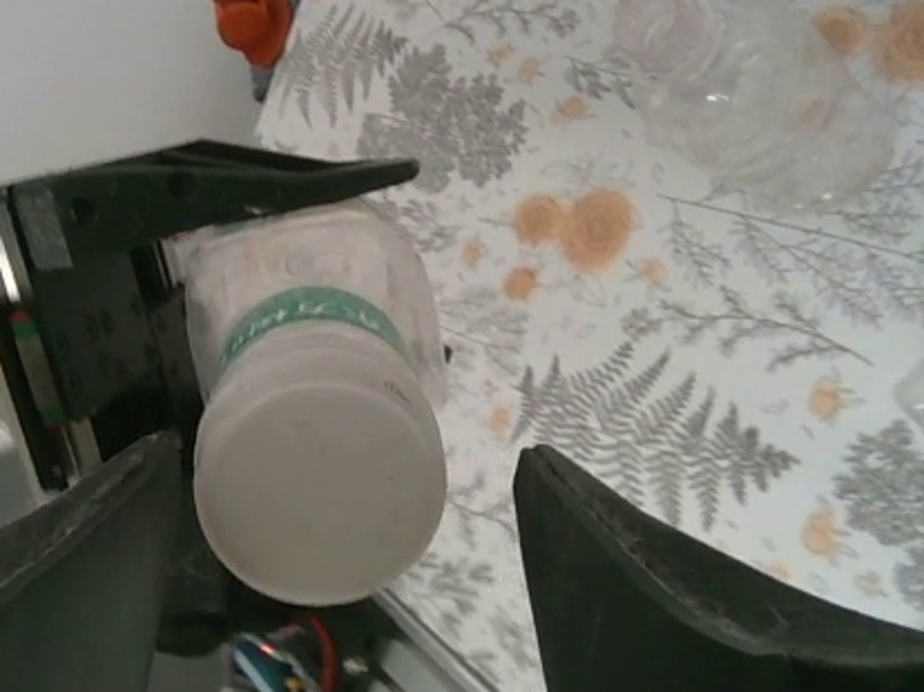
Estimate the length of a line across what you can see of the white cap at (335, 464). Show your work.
Real size ≈ 3.8 cm
Endpoints: (197, 464), (445, 464)
Size in the image = 445 - 197 = 248 px
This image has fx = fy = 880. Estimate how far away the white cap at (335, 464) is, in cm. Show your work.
Distance = focal length × real size / size in the image = 880 × 3.8 / 248 = 13.5 cm
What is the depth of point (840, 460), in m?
0.38
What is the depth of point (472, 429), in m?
0.53
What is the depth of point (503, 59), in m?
0.56
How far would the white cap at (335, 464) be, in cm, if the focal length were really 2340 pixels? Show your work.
Distance = focal length × real size / size in the image = 2340 × 3.8 / 248 = 35.9 cm
